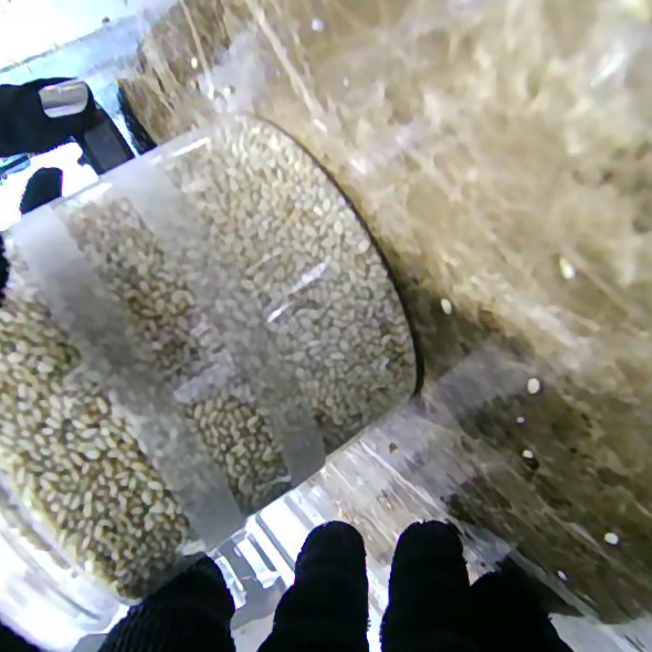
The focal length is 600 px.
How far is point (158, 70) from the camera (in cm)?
15.1
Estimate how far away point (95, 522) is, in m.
0.099
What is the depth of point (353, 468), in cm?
20.8
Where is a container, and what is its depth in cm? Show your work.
Location: (201, 353)
Edges: (51, 205), (272, 499)
Size in the image = √((272 - 51)² + (499 - 205)²) = 368 px
Real size ≈ 6.8 cm
Distance = focal length · real size / size in the image = 600 · 6.8 / 368 = 11.1 cm
